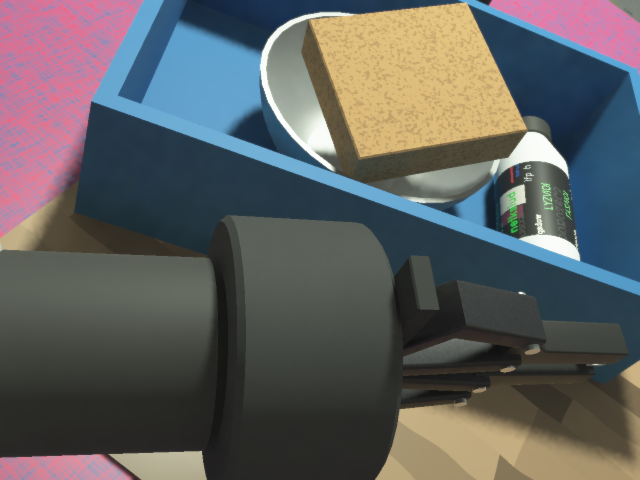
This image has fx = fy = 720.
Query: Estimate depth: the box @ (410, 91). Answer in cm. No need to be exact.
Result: 36
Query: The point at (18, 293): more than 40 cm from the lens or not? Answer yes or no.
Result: No.
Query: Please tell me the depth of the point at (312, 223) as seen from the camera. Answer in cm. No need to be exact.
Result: 21
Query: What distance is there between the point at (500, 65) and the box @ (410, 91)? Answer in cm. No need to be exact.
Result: 15
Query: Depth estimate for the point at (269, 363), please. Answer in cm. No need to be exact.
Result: 17
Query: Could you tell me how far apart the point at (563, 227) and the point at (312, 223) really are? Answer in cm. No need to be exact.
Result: 23
